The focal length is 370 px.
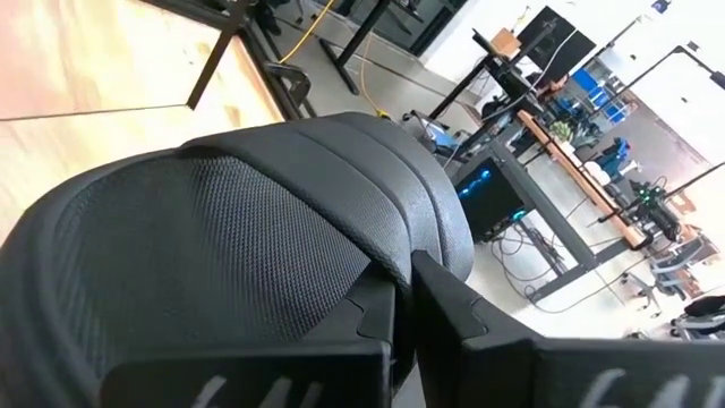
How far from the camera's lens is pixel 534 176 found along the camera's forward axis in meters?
3.152

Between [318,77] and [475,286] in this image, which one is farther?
[318,77]

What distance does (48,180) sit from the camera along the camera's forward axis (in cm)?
22.9

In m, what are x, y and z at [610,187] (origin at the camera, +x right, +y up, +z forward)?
(1.750, 0.128, 2.657)

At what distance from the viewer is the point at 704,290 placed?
4228 millimetres

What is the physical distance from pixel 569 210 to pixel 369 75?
227.9 cm

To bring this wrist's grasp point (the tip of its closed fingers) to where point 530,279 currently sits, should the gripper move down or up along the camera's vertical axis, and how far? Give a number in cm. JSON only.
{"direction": "down", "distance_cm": 58.3}

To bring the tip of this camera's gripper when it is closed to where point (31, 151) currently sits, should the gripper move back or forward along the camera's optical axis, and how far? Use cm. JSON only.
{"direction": "forward", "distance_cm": 12.4}

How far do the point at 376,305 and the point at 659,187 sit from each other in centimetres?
343.7

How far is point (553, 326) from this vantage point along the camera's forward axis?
2.783 metres

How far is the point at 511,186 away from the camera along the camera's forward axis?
2732 mm

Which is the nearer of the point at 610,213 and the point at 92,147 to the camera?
the point at 92,147

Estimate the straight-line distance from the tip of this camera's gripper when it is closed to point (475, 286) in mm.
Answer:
2485

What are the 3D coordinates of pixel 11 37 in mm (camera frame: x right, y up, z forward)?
(-329, 154, 336)

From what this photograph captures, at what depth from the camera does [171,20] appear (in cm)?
51.9

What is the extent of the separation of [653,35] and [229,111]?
5495mm

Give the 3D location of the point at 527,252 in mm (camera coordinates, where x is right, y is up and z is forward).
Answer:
(1331, -398, 3099)

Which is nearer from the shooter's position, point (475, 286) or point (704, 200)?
point (475, 286)

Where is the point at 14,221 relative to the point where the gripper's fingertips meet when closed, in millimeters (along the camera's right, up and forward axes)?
(-210, 9, 95)

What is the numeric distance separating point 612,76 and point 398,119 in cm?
306.7

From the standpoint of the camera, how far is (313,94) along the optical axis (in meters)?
2.704

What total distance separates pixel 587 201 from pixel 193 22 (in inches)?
118.62

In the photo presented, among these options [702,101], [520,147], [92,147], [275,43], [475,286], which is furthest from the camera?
[702,101]

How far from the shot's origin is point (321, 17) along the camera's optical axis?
3.660m

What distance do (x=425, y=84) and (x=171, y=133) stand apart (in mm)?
4941

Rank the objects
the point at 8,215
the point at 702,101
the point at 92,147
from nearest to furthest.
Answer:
1. the point at 8,215
2. the point at 92,147
3. the point at 702,101

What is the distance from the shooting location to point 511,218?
2.727 meters
